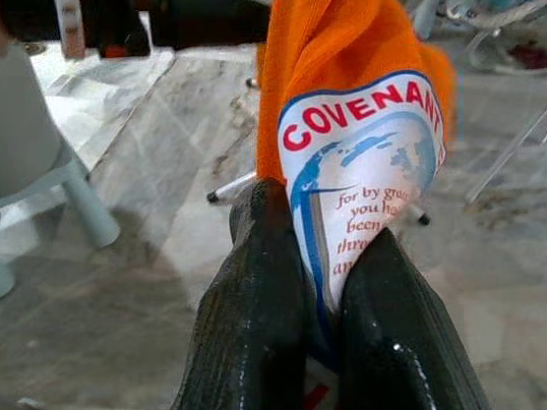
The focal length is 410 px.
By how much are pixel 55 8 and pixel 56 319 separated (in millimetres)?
884

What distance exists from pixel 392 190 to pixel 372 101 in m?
0.019

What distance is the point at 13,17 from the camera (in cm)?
18.9

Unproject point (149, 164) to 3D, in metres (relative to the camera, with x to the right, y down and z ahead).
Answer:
(-0.357, -0.117, 1.185)

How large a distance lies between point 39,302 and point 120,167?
16.37 inches

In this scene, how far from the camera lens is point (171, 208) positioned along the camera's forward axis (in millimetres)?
1096

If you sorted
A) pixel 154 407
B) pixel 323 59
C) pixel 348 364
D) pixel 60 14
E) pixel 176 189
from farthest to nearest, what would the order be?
1. pixel 176 189
2. pixel 154 407
3. pixel 60 14
4. pixel 323 59
5. pixel 348 364

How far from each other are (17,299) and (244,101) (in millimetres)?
857

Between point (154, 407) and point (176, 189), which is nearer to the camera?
point (154, 407)

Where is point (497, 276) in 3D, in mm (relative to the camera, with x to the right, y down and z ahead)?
(546, 173, 1022)

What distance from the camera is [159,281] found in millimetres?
973

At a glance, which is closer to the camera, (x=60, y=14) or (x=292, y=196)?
(x=292, y=196)

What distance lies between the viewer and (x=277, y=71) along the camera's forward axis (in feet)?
0.314

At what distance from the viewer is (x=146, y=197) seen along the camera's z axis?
1.113 metres

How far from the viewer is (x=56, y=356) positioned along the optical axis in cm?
87.4

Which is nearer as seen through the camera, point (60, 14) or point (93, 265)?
point (60, 14)

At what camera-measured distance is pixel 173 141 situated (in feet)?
4.077

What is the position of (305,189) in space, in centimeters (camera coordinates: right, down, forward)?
(0.5, -0.3, 7.0)

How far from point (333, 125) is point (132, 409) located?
0.912m

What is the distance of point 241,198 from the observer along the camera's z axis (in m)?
0.090

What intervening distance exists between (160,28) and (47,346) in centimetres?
89.0

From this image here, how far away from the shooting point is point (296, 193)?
70 millimetres

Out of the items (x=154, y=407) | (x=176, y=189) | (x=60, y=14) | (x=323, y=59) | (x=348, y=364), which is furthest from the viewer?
(x=176, y=189)
